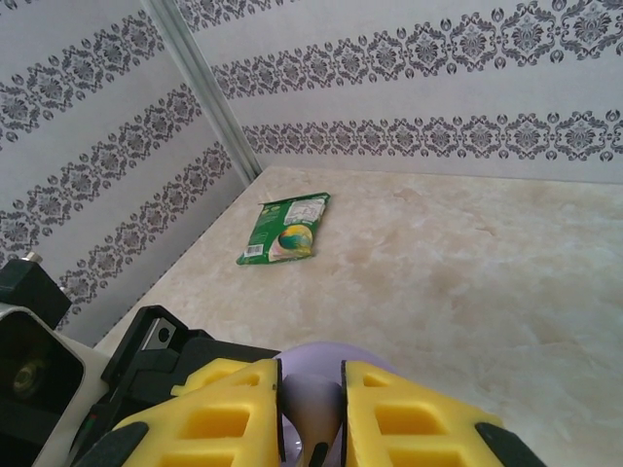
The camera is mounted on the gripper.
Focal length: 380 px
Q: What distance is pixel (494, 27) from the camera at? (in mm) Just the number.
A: 446
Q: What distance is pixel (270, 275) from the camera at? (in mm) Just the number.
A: 604
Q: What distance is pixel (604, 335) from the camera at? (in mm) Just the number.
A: 367
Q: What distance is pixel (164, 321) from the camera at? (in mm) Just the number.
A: 165
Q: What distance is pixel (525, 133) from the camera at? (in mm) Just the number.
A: 512
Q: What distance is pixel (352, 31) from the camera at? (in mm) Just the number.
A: 543
